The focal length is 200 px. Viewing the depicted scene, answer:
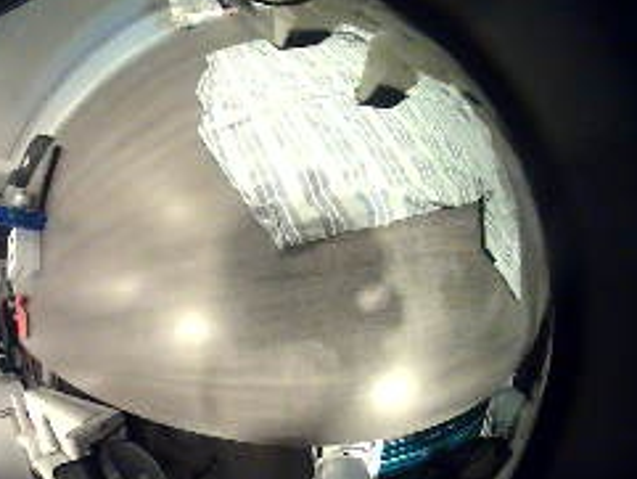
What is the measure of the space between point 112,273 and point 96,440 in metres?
1.360

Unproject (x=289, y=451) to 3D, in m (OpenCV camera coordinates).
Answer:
(0.016, 1.176, 0.781)

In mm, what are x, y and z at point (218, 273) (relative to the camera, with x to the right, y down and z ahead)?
(-133, 43, 248)

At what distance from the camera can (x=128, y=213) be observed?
26.7cm

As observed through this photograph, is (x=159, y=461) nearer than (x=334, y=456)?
No

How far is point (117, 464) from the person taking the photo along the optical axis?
19.9 cm

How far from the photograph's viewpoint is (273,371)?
22.1cm

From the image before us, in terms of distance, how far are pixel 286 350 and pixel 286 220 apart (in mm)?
162

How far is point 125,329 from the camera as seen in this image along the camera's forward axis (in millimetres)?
204

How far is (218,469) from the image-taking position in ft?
2.085

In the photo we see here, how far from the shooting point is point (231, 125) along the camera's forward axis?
1.021 ft

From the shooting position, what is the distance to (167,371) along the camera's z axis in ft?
0.644

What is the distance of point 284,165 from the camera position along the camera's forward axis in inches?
11.29

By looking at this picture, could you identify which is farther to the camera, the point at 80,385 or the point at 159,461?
the point at 159,461

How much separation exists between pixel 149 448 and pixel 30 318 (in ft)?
4.726

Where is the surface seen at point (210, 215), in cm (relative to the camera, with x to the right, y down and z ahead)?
(-15.1, -4.3, 27.0)

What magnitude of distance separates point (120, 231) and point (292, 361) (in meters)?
0.390

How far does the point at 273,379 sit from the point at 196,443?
1.319 metres

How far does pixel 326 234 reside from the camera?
0.874ft

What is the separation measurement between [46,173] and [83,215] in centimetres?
47.9

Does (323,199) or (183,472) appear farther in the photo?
(183,472)
